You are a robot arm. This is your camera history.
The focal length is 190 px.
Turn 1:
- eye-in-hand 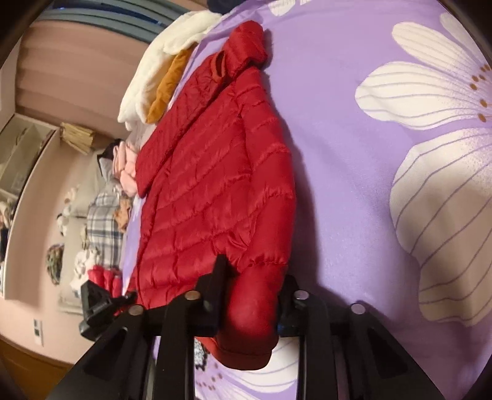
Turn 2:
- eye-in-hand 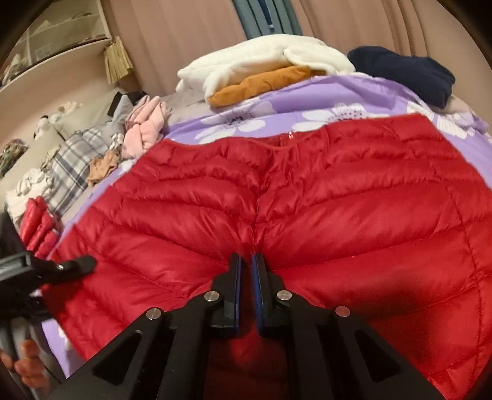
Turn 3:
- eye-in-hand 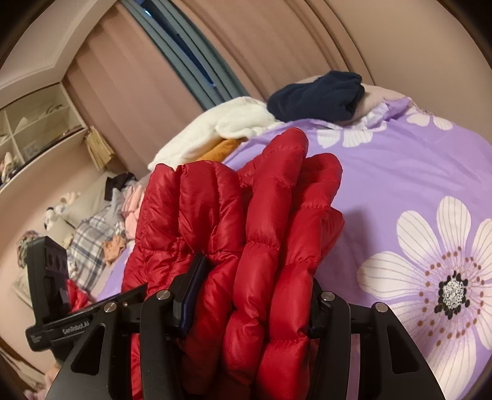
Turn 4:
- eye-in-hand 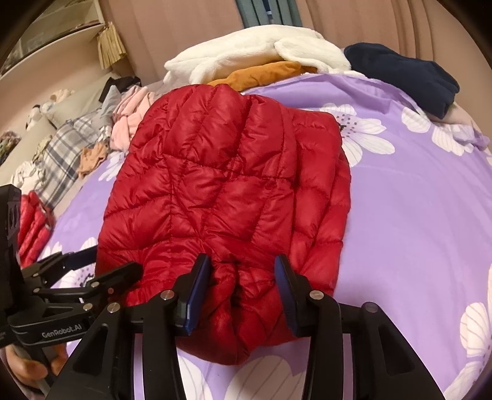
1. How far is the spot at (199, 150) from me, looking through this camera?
0.123 m
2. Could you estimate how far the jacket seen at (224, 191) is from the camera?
0.123 m
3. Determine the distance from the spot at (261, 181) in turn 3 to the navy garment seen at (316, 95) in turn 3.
0.415 m
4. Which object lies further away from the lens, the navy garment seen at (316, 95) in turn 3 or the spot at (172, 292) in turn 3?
the navy garment seen at (316, 95) in turn 3
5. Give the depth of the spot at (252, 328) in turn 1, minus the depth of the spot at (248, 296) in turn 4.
-0.040 m
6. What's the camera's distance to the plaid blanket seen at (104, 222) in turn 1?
0.899 m
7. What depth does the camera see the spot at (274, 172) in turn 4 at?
0.123 m
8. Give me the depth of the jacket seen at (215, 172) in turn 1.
0.159 m
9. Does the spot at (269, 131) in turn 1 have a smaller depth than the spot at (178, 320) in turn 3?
no
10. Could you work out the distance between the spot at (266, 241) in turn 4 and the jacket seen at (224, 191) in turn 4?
0.042 m
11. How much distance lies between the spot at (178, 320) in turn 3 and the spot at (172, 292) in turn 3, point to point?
0.016 m
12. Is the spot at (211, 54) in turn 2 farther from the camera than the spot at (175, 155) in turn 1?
yes
